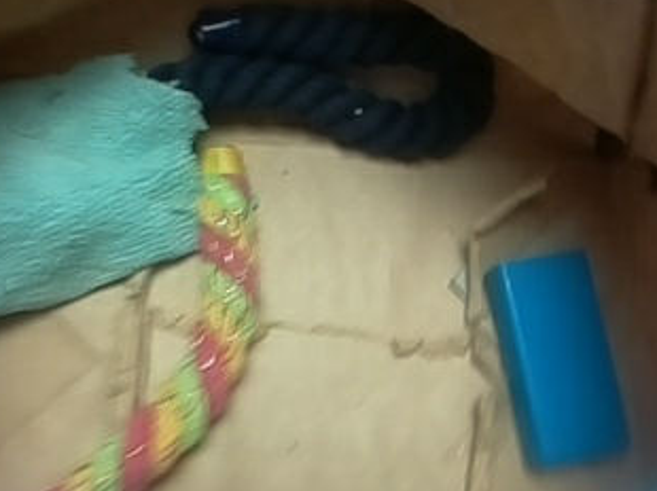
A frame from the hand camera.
For the teal cloth at [54, 187] to end up at the blue block at [543, 297], does it shift right or left?

Right.

Given a 2 inches finger opening, is the blue block at [543, 297] too wide? (yes/no)

No.

From what you can see on screen, is the teal cloth at [54, 187] up or down from the blue block at [543, 297]?

Up.

